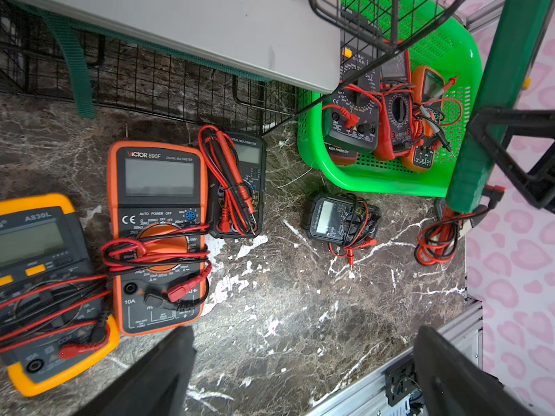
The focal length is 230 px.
Given the location of the orange multimeter @ 155,256, the move that brings the yellow multimeter @ 44,314 there in camera terms is 0.07 m right, 0.04 m up and 0.03 m forward.
Compared with the black multimeter @ 250,143, the orange multimeter @ 155,256 sits to the left in the photo.
Along the image's vertical axis, the yellow multimeter @ 44,314 is displaced from the black multimeter @ 250,143 in this direction: down.
In distance from the camera, the black multimeter @ 250,143 compared with the yellow multimeter @ 44,314 is farther.
